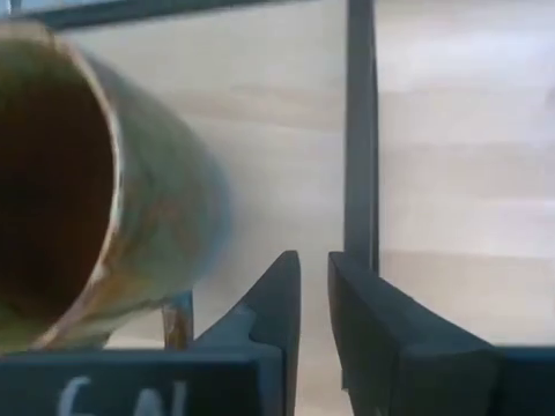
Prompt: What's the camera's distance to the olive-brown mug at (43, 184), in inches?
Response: 6.9 inches

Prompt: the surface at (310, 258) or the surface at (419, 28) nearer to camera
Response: the surface at (310, 258)

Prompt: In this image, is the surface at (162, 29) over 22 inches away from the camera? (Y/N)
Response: N

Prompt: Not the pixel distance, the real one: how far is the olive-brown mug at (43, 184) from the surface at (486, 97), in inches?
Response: 12.8 inches

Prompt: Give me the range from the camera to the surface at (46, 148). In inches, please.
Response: 6.7 inches

